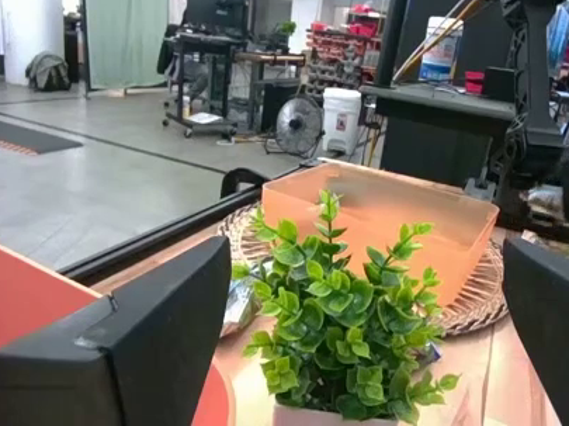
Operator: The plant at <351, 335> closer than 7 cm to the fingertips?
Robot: No
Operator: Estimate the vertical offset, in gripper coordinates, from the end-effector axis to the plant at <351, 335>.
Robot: Down: 8.9 cm
